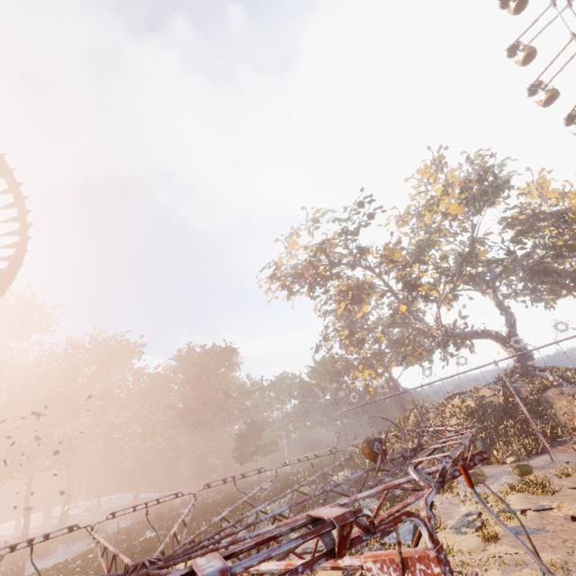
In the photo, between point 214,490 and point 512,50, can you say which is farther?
point 214,490

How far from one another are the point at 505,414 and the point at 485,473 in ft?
20.2

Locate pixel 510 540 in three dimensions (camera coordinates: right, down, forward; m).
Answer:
(7.76, 8.79, 10.03)

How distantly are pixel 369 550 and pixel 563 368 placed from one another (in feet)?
90.7

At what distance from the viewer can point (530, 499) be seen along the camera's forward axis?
42.2 feet

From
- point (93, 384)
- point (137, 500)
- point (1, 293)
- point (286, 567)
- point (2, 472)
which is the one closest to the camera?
point (286, 567)

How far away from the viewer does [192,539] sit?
5137 millimetres

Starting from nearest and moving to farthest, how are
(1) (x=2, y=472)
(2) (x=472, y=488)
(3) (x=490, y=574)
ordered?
(2) (x=472, y=488) < (3) (x=490, y=574) < (1) (x=2, y=472)

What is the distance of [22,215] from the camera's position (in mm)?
15680

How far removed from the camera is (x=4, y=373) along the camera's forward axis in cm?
4309

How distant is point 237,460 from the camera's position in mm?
42719

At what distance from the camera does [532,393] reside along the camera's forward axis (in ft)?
81.6

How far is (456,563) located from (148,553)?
59.0 ft

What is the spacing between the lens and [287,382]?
225ft

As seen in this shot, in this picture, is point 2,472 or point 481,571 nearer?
point 481,571

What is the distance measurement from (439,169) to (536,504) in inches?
1632

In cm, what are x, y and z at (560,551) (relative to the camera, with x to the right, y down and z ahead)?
(815, 788, 862)

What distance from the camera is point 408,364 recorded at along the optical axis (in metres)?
55.7

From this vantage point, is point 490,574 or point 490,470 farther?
point 490,470

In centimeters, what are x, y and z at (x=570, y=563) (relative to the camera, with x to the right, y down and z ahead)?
(724, 708, 739)

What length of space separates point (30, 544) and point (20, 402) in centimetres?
5220

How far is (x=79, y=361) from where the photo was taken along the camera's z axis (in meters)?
57.3

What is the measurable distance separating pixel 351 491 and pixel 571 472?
52.0 feet
